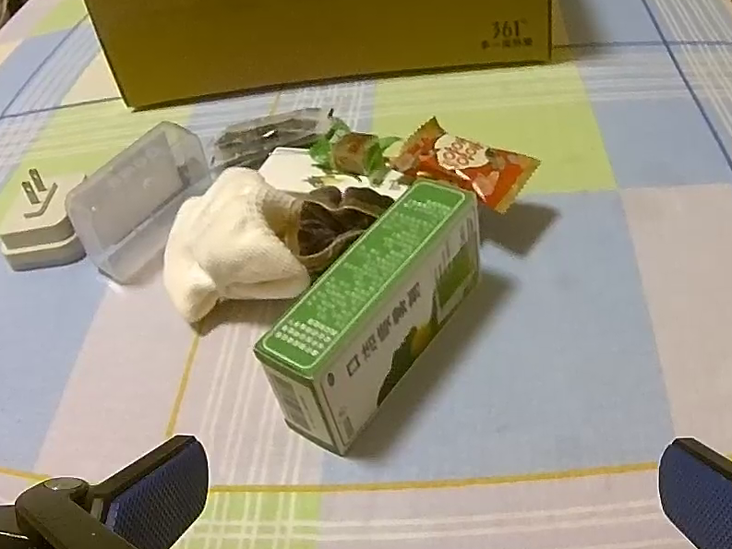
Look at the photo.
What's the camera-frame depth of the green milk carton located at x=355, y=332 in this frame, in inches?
10.3 inches.
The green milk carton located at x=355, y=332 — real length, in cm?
12.4 centimetres.
